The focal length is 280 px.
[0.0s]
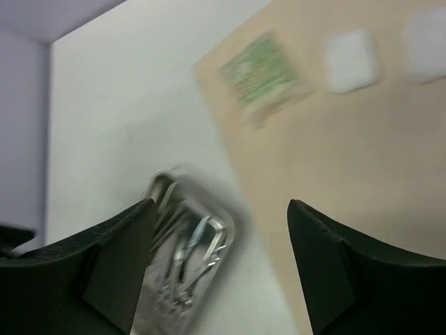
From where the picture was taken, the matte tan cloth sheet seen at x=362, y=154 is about 30.1 cm away.
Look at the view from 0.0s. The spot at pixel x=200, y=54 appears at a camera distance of 43.3 cm.
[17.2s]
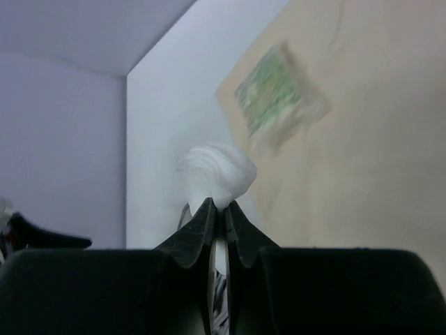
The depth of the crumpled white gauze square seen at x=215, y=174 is 14.3 cm.
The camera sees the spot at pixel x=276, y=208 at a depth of 31.9 cm.
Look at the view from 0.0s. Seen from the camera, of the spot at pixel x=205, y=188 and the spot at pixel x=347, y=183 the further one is the spot at pixel x=205, y=188.
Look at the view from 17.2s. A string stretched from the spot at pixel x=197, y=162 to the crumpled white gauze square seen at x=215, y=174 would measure 1.2 cm.
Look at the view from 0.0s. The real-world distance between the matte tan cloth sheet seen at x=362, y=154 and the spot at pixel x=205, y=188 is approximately 21.4 cm.
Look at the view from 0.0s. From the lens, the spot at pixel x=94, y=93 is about 57.0 cm away.
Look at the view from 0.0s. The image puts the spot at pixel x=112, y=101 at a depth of 53.8 cm.
